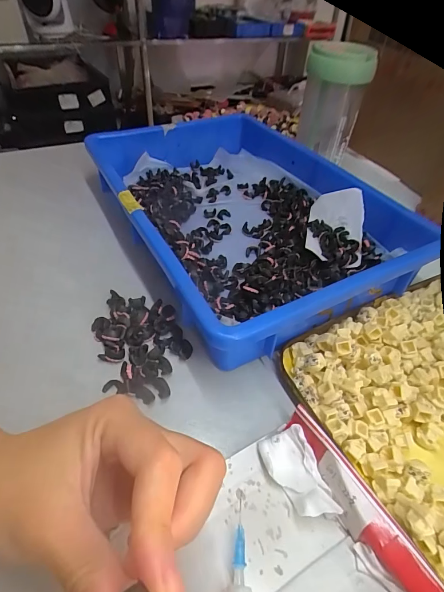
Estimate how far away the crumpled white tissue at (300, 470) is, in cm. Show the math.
Edges: (290, 425), (335, 517)
Actual size ≈ 6.3 cm
Apparent size = √((335 − 290)² + (517 − 425)²) = 102 px
Focal length ≈ 340 px
Depth = focal length × actual size ÷ apparent size = 340 × 6.3 ÷ 102 = 21.0 cm
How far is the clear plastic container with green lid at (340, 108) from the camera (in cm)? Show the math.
Edges: (350, 42), (309, 148)
Actual size ≈ 15.2 cm
Apparent size = √((350 − 309)² + (148 − 42)²) = 114 px
Depth = focal length × actual size ÷ apparent size = 340 × 15.2 ÷ 114 = 45.3 cm
